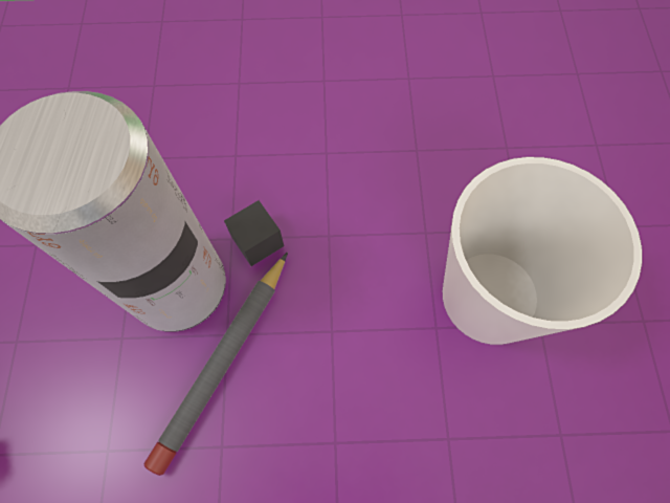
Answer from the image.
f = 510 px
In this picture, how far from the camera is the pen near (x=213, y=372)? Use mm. 256mm
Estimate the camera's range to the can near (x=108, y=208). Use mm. 157mm
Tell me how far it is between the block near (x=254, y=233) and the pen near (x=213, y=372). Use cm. 7.4cm
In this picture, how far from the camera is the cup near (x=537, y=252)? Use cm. 26.8cm
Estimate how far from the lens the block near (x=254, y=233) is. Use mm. 273mm
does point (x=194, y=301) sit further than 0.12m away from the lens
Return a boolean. True
